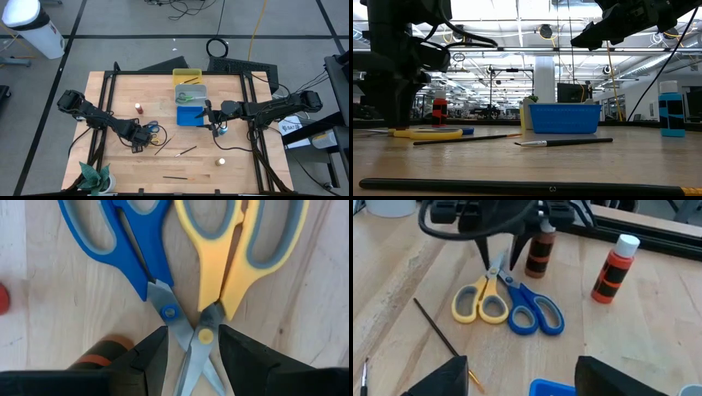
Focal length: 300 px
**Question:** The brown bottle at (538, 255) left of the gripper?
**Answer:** no

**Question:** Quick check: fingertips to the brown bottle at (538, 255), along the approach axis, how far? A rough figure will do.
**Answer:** 34 centimeters

